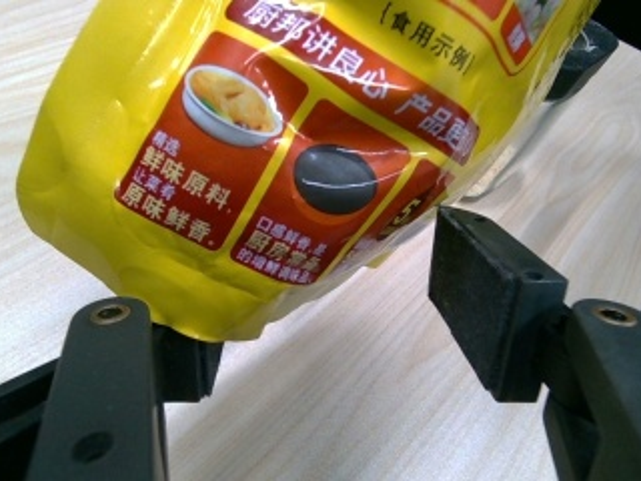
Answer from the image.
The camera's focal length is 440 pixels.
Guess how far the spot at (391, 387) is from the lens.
16.2 cm
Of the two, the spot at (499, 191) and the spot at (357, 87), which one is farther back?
The spot at (499, 191)
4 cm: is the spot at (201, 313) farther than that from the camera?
Yes
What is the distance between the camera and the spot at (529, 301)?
6.7 cm
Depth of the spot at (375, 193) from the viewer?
6.8 cm
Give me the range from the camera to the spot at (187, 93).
6.3 cm
